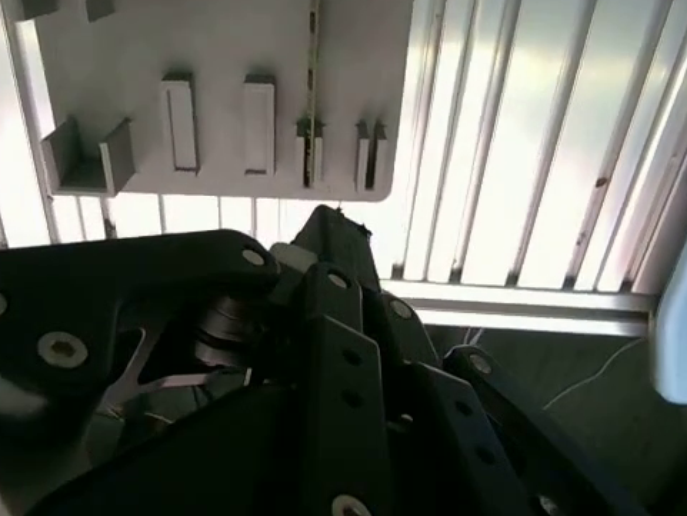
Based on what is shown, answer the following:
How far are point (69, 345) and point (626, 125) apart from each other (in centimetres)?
35.8

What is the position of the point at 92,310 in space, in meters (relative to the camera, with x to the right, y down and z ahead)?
(-0.036, 0.008, 0.077)

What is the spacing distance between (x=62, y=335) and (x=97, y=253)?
0.066ft

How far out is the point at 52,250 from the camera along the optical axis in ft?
0.271

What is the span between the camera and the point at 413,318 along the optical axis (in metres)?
0.131

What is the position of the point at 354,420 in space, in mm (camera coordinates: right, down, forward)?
(2, 23, 79)

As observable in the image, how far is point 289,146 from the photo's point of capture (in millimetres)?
340

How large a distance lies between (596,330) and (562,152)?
14.3 cm

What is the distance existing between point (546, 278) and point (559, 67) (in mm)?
143

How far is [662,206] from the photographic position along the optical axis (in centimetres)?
38.1

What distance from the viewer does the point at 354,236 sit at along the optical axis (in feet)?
0.525

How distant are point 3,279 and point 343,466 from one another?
52mm

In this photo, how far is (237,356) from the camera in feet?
0.359

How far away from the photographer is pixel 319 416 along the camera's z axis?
0.076 meters

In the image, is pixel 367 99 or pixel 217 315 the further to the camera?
pixel 367 99

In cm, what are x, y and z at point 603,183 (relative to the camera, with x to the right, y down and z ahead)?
(16.5, -4.7, 37.5)

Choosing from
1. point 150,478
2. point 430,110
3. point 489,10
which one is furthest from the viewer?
point 430,110

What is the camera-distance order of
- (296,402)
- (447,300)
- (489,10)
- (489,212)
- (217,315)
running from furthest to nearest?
1. (447,300)
2. (489,212)
3. (489,10)
4. (217,315)
5. (296,402)

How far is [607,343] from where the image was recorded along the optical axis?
1.532m

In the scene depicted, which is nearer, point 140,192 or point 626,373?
point 140,192

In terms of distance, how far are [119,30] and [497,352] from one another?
54.83 inches

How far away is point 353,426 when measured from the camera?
0.255ft

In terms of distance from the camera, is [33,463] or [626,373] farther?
[626,373]
